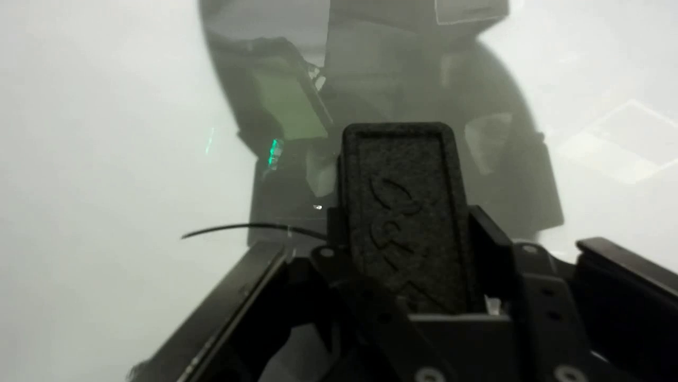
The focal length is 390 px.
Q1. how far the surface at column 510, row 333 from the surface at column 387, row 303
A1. Around 3.0 centimetres, point to point.

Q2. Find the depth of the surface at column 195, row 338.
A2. It's 8.6 centimetres away.

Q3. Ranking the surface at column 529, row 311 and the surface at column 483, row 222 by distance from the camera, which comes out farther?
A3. The surface at column 483, row 222 is the more distant one.

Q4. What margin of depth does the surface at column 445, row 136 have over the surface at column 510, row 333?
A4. 8.4 centimetres behind.

